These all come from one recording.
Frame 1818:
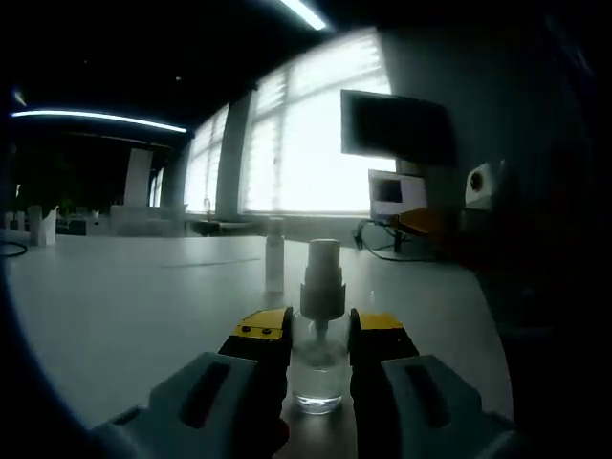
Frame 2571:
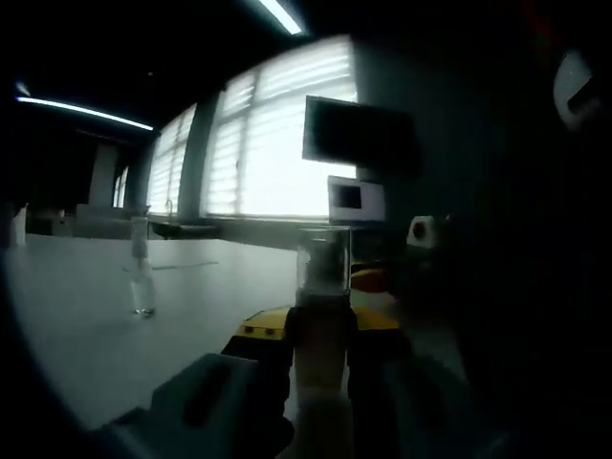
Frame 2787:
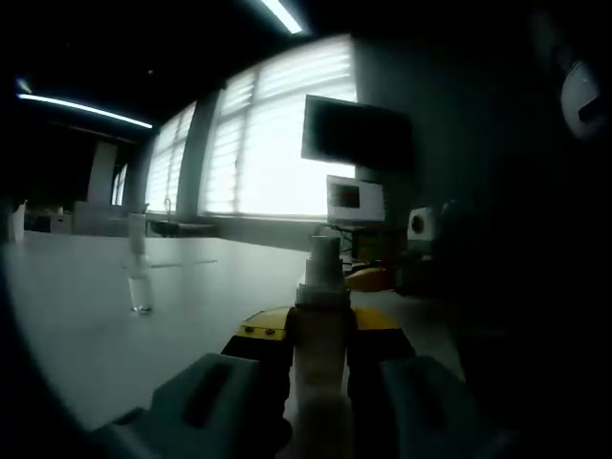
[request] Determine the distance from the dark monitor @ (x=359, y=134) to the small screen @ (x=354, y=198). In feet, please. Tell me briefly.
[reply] About 1.1 ft, straight-line.
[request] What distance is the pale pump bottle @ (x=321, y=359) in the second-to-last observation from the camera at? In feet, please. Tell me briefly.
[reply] 0.3 ft or so.
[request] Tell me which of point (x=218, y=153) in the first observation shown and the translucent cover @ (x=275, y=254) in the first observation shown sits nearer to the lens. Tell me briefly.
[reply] Pretty sure it's the translucent cover @ (x=275, y=254) in the first observation shown.
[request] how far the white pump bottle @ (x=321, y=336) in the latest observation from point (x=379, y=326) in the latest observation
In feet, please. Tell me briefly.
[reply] My estimate is 0.1 ft.
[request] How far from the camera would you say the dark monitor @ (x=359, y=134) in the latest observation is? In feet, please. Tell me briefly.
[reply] The depth is 3.1 ft.
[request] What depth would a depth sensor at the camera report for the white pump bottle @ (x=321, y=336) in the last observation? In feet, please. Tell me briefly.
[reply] The camera is 0.3 ft from the white pump bottle @ (x=321, y=336) in the last observation.
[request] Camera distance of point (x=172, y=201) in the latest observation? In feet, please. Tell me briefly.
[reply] Point (x=172, y=201) in the latest observation sits about 8.4 ft away.
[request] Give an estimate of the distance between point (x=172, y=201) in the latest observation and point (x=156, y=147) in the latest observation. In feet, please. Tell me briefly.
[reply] I'd say 6.3 ft.
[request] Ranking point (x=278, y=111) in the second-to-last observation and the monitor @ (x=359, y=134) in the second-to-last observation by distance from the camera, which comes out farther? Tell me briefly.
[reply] The farther one is point (x=278, y=111) in the second-to-last observation.
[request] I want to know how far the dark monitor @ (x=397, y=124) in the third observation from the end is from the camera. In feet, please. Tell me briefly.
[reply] 2.8 ft or so.
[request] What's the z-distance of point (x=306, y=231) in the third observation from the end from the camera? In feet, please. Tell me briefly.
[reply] The depth is 5.4 ft.
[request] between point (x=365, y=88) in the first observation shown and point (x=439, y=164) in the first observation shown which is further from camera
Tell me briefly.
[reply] Point (x=365, y=88) in the first observation shown is the farther one.
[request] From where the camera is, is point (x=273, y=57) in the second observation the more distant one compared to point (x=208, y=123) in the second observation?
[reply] no
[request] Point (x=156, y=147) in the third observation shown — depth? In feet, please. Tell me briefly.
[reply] It's roughly 10.7 ft from the lens.
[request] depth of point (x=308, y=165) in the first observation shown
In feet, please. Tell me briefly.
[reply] Depth: 5.5 ft.
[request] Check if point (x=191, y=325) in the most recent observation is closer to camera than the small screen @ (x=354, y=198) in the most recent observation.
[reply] yes
